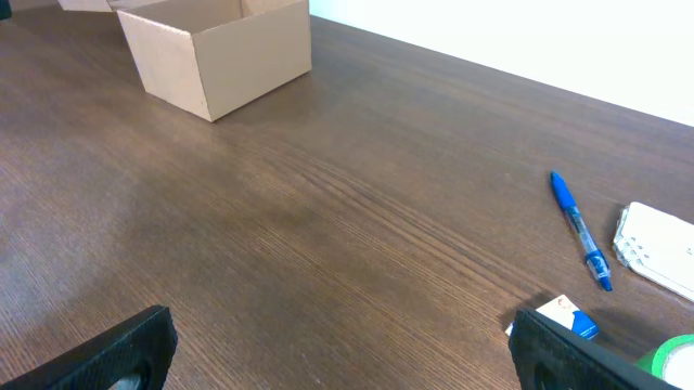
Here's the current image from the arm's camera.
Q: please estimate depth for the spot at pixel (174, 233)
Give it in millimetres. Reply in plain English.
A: Seen from the camera, the spot at pixel (174, 233) lies at a depth of 298 mm.
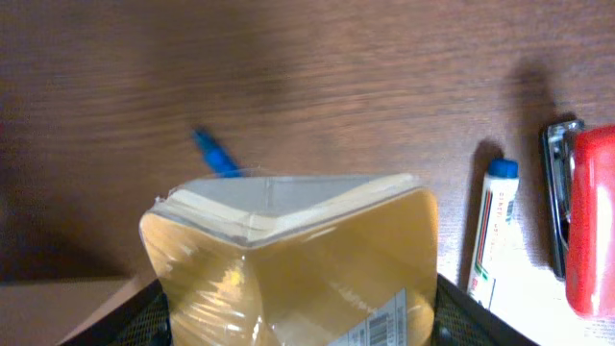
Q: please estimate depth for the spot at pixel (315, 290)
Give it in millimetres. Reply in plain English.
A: Seen from the camera, the spot at pixel (315, 290) lies at a depth of 73 mm.
